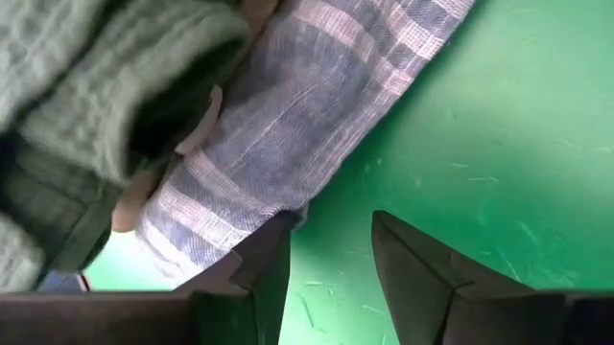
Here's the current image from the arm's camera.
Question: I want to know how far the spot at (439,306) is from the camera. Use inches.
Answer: roughly 2.5 inches

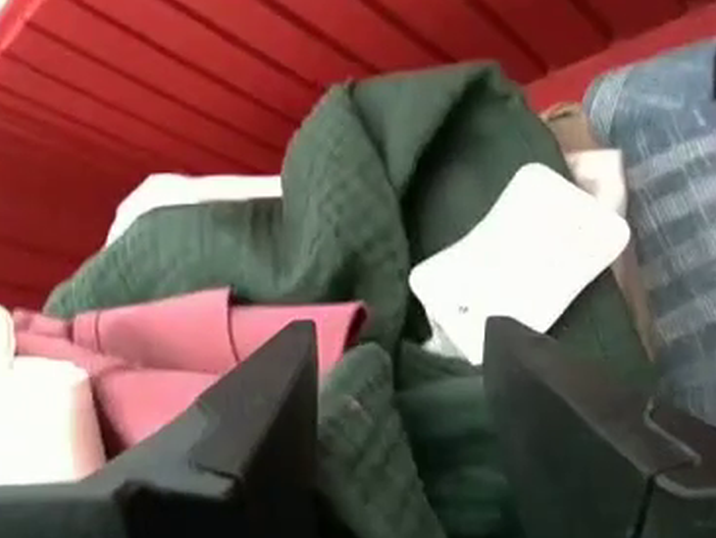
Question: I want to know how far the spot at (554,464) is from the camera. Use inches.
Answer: roughly 3.1 inches

